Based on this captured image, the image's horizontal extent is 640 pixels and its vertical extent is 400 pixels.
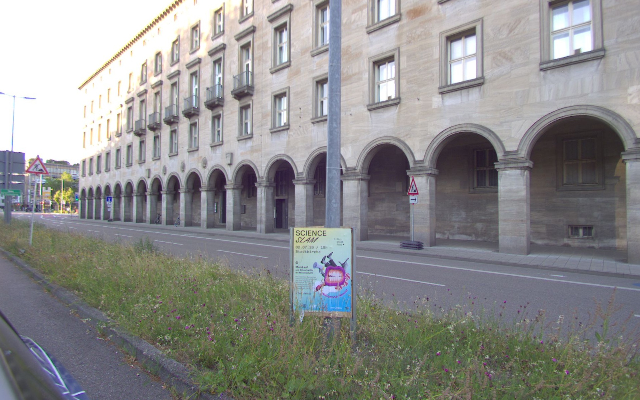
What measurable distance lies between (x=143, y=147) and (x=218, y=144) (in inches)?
616

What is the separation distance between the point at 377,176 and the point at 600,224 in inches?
413

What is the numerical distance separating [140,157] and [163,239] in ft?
69.6

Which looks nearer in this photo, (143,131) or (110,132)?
(143,131)

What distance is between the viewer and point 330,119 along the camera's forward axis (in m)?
3.62

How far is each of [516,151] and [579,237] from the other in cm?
507

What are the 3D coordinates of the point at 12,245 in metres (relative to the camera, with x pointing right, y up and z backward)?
(-9.39, -1.42, -10.33)

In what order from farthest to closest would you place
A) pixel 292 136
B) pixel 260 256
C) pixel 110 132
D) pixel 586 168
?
pixel 110 132
pixel 292 136
pixel 586 168
pixel 260 256

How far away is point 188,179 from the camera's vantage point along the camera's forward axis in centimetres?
2885

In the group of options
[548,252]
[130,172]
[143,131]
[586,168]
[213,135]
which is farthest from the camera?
[130,172]

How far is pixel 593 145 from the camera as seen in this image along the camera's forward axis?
13.7m

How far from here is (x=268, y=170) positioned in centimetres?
2165

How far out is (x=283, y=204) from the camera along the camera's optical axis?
1045 inches

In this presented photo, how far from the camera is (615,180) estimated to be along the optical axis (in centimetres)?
1298

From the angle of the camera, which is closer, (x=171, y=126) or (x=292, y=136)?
(x=292, y=136)

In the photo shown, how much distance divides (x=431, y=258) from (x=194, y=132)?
2367 centimetres

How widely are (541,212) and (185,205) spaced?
2571cm

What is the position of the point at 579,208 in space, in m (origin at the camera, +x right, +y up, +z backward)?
(10.89, -0.37, -13.67)

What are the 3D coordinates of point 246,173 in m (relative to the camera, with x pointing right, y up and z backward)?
(-5.93, 2.14, -28.72)

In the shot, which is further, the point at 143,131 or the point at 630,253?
the point at 143,131

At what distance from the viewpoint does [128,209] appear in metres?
39.0

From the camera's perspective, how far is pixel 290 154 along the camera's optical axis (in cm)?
2024

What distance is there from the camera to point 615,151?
1303 cm
